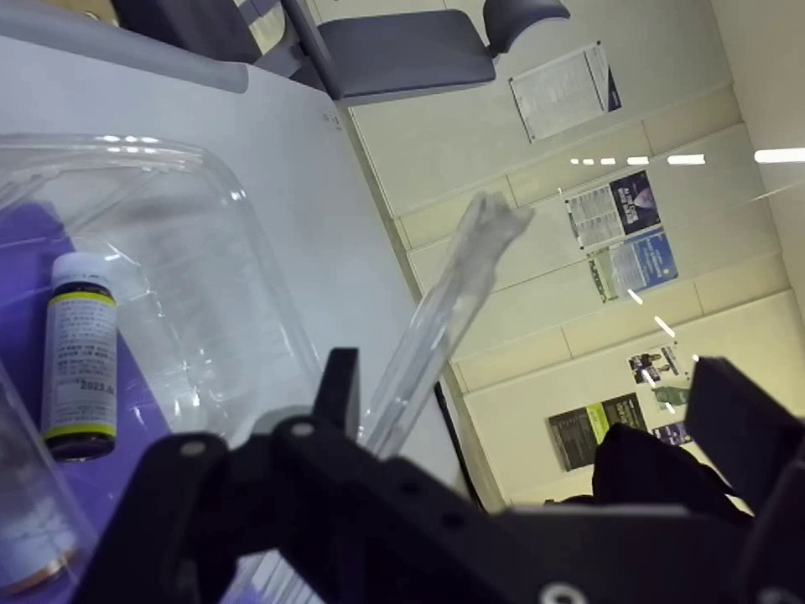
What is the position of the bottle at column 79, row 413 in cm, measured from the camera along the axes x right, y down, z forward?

(-11.8, 3.9, 21.7)

